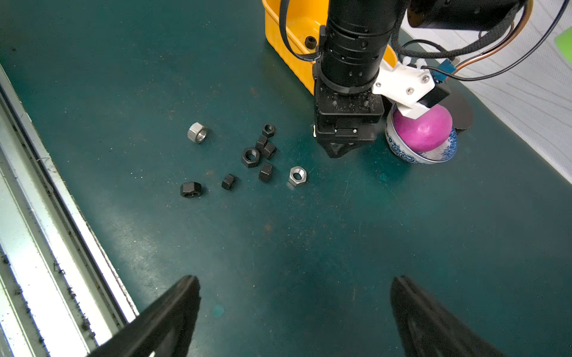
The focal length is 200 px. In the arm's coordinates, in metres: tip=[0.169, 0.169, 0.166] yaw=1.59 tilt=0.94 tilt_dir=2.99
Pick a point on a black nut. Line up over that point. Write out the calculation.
Black nut: at (191, 189)
Going straight down, the gripper lands at: (260, 284)
Offset right in the picture: about -0.091 m
Offset up in the picture: about 0.095 m
Picture right, in the arm's axes = (cos(yaw), sin(yaw)) = (cos(1.59), sin(1.59)) = (-0.019, 1.000)
Picture up, in the arm's axes = (-sin(yaw), cos(yaw)) = (-1.000, -0.019)
Move = offset right * picture right + offset up * picture up = -0.091 * (-0.019, 1.000) + 0.095 * (-1.000, -0.019) = (-0.093, -0.093) m
New position = tip + move = (0.169, 0.169) + (-0.093, -0.093) = (0.076, 0.076) m
Distance to move = sqrt((-0.093)^2 + (-0.093)^2) = 0.132 m
Lined up already (within 0.02 m)? 0.132 >= 0.02, so no
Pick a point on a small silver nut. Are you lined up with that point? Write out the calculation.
Small silver nut: at (197, 130)
Going straight down, the gripper lands at: (260, 284)
Offset right in the picture: about -0.100 m
Offset up in the picture: about 0.172 m
Picture right, in the arm's axes = (cos(yaw), sin(yaw)) = (cos(1.59), sin(1.59)) = (-0.019, 1.000)
Picture up, in the arm's axes = (-sin(yaw), cos(yaw)) = (-1.000, -0.019)
Move = offset right * picture right + offset up * picture up = -0.100 * (-0.019, 1.000) + 0.172 * (-1.000, -0.019) = (-0.170, -0.103) m
New position = tip + move = (0.169, 0.169) + (-0.170, -0.103) = (-0.001, 0.066) m
Distance to move = sqrt((-0.170)^2 + (-0.103)^2) = 0.199 m
Lined up (within 0.02 m)? 0.199 >= 0.02, so no
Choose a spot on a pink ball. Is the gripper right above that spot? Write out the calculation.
Pink ball: at (424, 133)
Going straight down, the gripper lands at: (260, 284)
Offset right in the picture: about 0.216 m
Offset up in the picture: about 0.185 m
Picture right, in the arm's axes = (cos(yaw), sin(yaw)) = (cos(1.59), sin(1.59)) = (-0.019, 1.000)
Picture up, in the arm's axes = (-sin(yaw), cos(yaw)) = (-1.000, -0.019)
Move = offset right * picture right + offset up * picture up = 0.216 * (-0.019, 1.000) + 0.185 * (-1.000, -0.019) = (-0.189, 0.212) m
New position = tip + move = (0.169, 0.169) + (-0.189, 0.212) = (-0.020, 0.381) m
Distance to move = sqrt((-0.189)^2 + 0.212^2) = 0.284 m
Lined up (within 0.02 m)? 0.284 >= 0.02, so no
